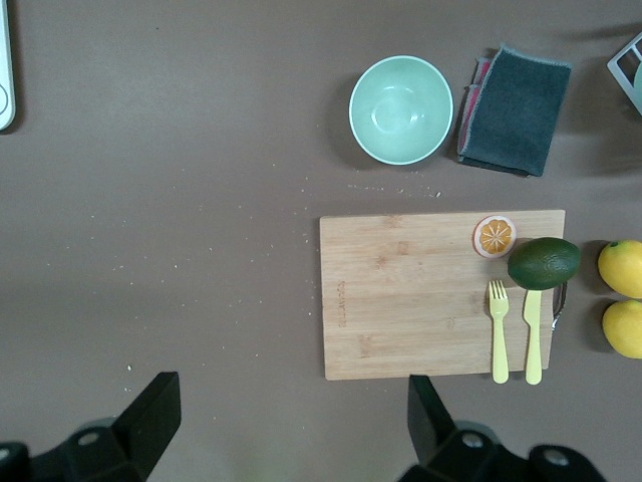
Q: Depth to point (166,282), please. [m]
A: Roughly 0.535 meters.
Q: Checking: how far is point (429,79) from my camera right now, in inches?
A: The camera is 17.5 inches from point (429,79).
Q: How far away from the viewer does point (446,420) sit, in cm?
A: I'd estimate 11.6 centimeters.
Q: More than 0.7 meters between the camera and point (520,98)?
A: no
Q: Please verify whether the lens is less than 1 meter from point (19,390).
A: yes
